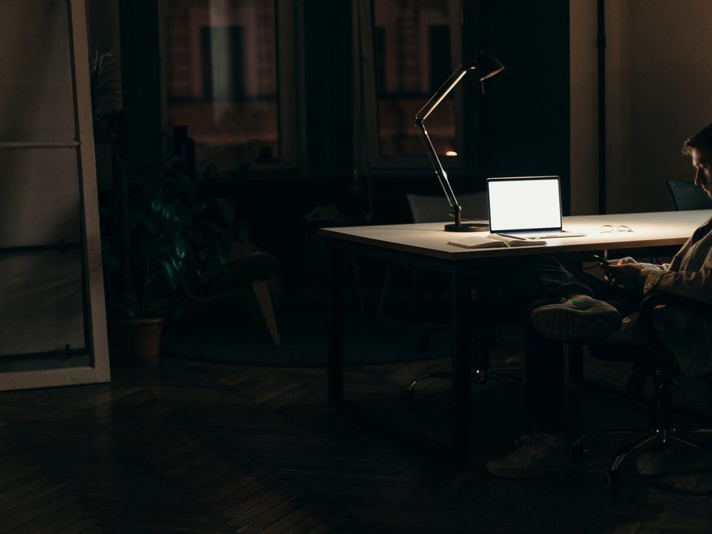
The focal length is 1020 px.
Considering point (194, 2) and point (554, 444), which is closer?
point (554, 444)

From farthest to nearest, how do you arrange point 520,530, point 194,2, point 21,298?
point 194,2 → point 21,298 → point 520,530

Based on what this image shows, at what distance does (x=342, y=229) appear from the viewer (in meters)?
4.45

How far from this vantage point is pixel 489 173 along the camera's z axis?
293 inches

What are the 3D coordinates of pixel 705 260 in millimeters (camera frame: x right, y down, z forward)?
(1123, -21, 3272)

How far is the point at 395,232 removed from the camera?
4.27 m

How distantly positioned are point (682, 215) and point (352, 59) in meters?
3.81

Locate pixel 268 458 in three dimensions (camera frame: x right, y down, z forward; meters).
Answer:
(-0.32, 0.71, 3.76)

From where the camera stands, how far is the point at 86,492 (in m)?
3.39

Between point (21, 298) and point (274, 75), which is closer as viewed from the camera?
point (21, 298)

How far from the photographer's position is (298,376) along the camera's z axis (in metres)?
5.20

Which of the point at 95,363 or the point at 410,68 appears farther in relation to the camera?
the point at 410,68

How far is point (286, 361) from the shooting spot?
551 cm

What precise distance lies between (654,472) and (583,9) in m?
4.19

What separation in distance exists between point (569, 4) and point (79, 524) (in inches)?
199

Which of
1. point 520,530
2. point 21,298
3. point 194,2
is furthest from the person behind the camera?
point 194,2

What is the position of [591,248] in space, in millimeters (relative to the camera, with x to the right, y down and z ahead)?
(870, -67, 3753)

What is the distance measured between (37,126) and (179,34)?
323cm

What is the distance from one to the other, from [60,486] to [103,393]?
1.44m

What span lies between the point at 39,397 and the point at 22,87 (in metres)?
1.52

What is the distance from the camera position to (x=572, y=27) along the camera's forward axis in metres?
6.84

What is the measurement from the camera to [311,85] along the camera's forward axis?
26.6ft

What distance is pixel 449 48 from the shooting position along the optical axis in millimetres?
8153
